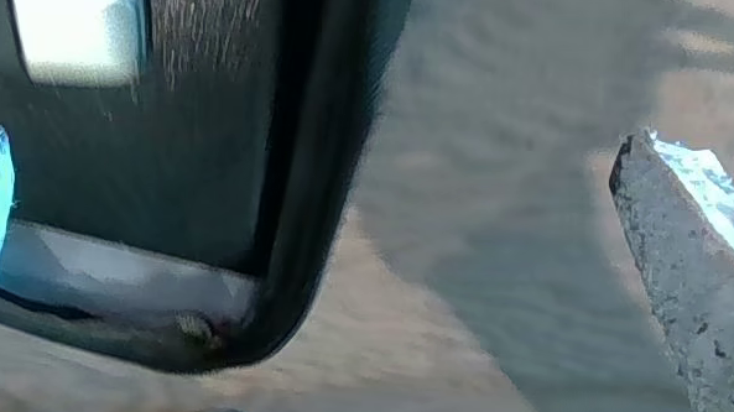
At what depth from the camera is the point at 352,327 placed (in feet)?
1.506

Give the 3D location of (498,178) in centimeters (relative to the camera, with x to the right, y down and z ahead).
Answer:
(5.7, -1.2, 37.2)

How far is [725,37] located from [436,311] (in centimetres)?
19.7

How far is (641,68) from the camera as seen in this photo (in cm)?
32.5

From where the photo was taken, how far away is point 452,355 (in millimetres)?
460

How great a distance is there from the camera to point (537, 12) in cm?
31.5

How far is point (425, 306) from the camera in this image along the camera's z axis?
17.22 inches

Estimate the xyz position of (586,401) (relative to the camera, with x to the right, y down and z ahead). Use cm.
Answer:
(11.9, 10.9, 46.6)

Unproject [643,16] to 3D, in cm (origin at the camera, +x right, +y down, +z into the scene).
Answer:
(9.9, -6.9, 31.1)

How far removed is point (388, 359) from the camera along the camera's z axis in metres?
0.475

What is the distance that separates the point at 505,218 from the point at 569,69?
0.084 m

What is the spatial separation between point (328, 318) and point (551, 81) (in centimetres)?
19.4

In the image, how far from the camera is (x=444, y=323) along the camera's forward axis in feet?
1.456

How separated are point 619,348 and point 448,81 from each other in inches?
7.15

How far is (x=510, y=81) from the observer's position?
0.337 meters

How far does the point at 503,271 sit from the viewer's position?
1.345 feet
